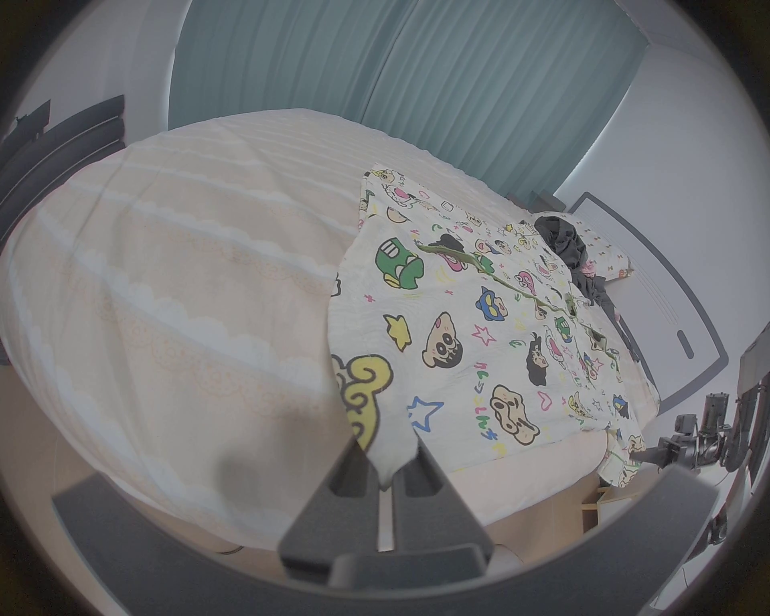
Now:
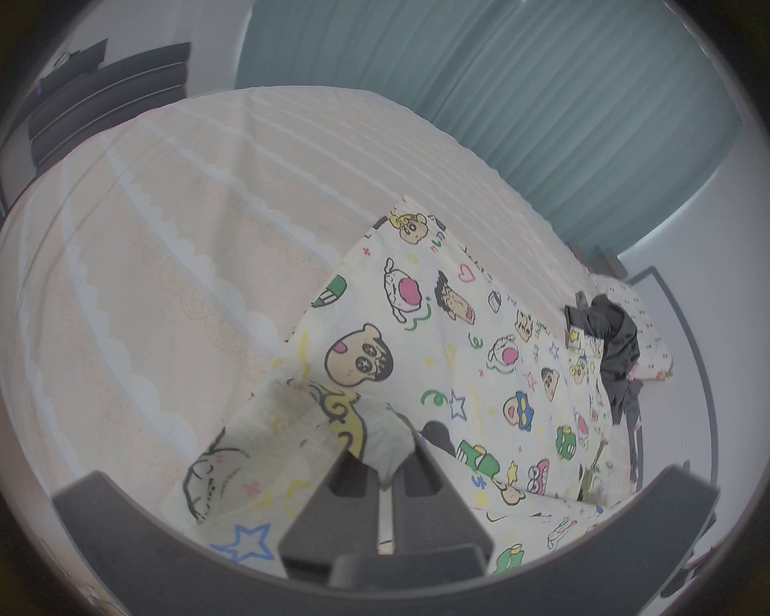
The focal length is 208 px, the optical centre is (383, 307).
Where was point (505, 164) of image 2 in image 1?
[433, 144]
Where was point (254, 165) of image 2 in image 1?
[269, 157]
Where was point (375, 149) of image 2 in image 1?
[336, 146]
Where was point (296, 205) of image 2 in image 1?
[312, 174]
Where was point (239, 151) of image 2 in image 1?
[252, 151]
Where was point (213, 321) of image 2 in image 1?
[301, 215]
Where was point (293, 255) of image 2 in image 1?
[328, 193]
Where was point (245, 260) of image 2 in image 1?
[303, 194]
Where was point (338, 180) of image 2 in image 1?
[327, 163]
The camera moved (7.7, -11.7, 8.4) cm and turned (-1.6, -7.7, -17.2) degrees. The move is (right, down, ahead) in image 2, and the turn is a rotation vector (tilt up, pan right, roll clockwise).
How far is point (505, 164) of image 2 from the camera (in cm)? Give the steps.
In image 1: (433, 144)
Lens distortion: too large to triangulate
Depth by eye: about 99.9 cm
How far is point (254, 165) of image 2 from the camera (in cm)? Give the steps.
In image 1: (269, 157)
Lens distortion: too large to triangulate
Depth by eye: about 17.6 cm
